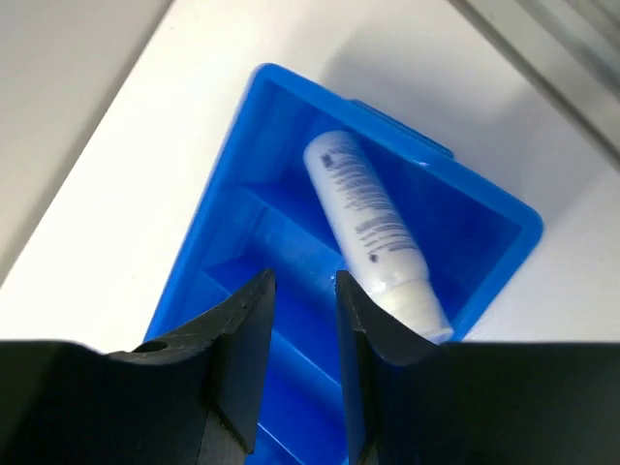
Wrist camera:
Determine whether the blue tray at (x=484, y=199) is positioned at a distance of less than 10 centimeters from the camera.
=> no
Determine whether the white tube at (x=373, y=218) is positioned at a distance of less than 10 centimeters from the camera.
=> no
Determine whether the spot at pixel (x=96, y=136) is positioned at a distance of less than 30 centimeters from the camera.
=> no
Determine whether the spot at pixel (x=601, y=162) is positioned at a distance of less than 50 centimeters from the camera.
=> yes
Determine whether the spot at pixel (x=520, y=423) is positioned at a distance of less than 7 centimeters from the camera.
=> yes
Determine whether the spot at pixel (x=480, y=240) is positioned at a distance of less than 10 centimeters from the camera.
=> no
